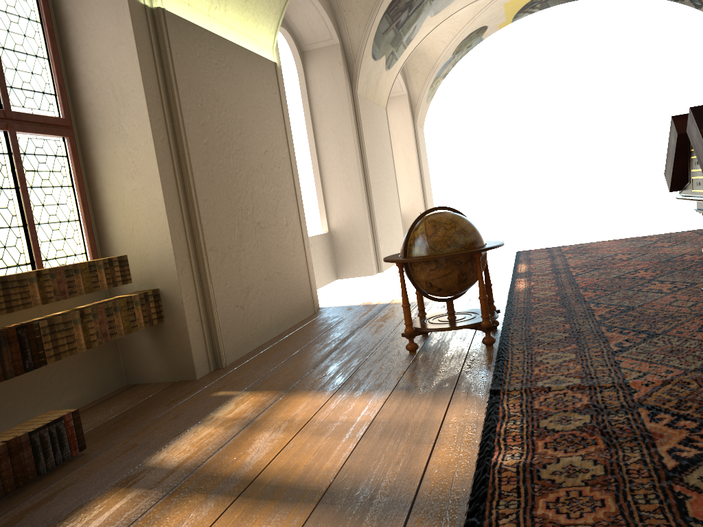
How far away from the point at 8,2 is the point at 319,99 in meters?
8.49

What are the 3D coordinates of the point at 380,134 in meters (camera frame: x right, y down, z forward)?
(0.76, -3.70, 15.90)

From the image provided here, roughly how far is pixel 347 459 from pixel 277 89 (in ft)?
22.8

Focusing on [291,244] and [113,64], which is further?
[291,244]

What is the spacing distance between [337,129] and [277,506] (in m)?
11.4

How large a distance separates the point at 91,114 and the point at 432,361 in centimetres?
437

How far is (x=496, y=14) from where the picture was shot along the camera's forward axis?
1969cm

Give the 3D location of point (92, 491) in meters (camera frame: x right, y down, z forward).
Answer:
(-1.67, 1.39, 3.92)

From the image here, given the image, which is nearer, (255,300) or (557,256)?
(255,300)

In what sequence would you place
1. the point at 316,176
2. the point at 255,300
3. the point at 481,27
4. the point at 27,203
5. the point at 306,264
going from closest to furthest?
1. the point at 27,203
2. the point at 255,300
3. the point at 306,264
4. the point at 316,176
5. the point at 481,27

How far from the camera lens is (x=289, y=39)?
1325 cm

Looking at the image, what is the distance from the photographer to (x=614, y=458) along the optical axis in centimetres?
324

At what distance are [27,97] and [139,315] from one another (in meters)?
2.36

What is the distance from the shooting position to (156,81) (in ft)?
21.2

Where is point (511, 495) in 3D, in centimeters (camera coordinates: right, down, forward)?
(79, 109, 301)

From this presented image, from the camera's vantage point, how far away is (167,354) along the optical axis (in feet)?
21.6

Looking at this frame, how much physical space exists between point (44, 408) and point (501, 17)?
1934cm

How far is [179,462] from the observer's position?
4204 millimetres

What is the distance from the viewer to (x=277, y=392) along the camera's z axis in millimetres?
5556

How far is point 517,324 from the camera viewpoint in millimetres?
6711

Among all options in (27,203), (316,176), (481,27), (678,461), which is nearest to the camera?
(678,461)

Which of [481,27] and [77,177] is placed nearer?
[77,177]

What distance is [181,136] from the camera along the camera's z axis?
21.8 ft
